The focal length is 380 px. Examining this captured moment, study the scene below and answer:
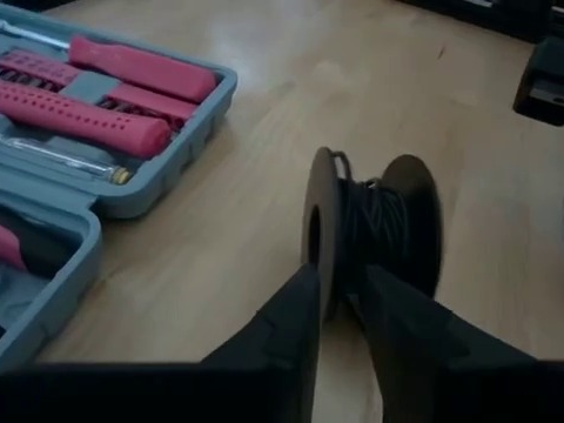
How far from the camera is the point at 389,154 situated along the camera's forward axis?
0.788ft

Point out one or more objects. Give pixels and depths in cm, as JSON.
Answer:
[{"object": "small black spool", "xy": [380, 229], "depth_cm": 12.1}]

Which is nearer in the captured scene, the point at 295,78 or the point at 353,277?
the point at 353,277

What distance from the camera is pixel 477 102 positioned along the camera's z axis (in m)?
0.300

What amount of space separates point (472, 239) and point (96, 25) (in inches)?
12.60

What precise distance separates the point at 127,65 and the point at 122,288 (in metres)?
0.140

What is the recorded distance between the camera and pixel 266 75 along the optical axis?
29.0 centimetres

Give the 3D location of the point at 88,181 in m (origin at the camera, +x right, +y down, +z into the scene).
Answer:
(-0.080, -0.012, 0.162)

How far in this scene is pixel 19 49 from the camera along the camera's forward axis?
237 millimetres

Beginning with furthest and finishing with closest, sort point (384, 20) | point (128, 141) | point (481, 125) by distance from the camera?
point (384, 20) > point (481, 125) > point (128, 141)

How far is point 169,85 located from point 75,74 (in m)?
0.055

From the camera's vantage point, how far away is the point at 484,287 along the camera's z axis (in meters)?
0.177

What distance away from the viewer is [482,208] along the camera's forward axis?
8.45 inches

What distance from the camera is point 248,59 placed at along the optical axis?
0.997 ft

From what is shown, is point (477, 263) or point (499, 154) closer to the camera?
point (477, 263)

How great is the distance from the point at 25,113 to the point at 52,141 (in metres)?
0.023

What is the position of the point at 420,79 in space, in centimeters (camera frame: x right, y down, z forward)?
(11.7, -11.2, 31.6)

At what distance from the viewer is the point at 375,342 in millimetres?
88
